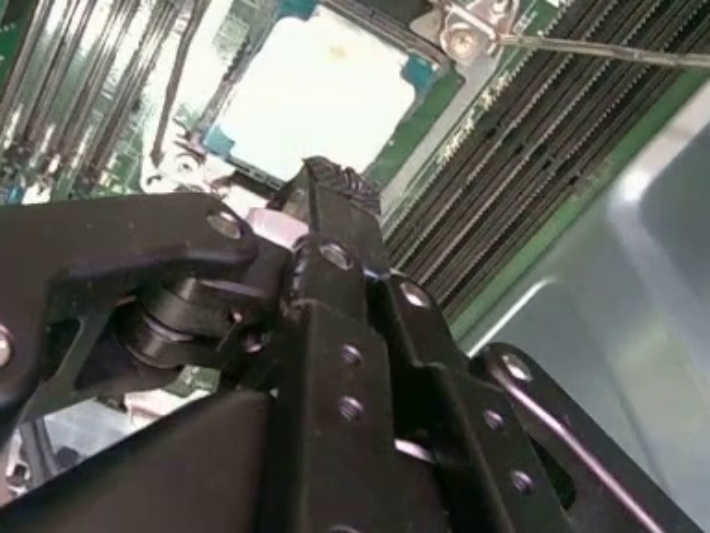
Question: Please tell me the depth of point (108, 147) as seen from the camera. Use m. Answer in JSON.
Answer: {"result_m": 0.207}

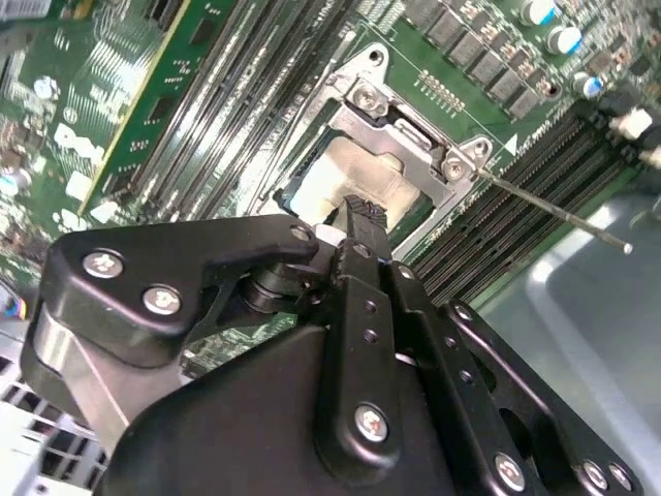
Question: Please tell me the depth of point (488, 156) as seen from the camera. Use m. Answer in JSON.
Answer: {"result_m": 0.167}

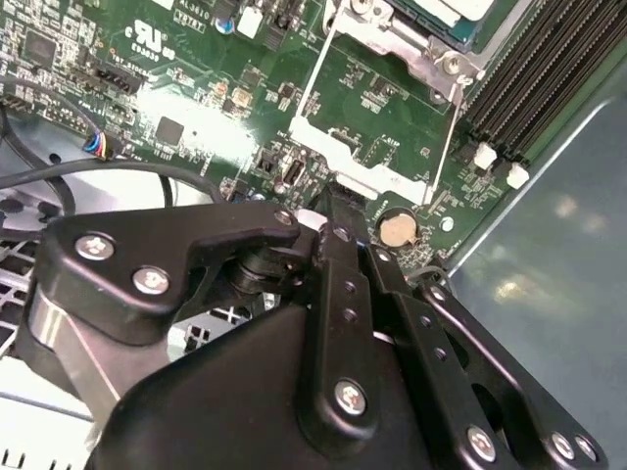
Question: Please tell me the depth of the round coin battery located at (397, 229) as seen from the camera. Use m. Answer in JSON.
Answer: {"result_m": 0.203}

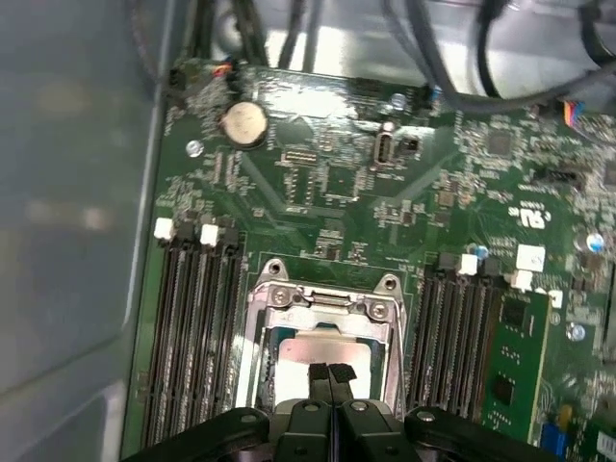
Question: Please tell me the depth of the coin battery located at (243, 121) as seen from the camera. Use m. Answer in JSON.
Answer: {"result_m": 0.179}

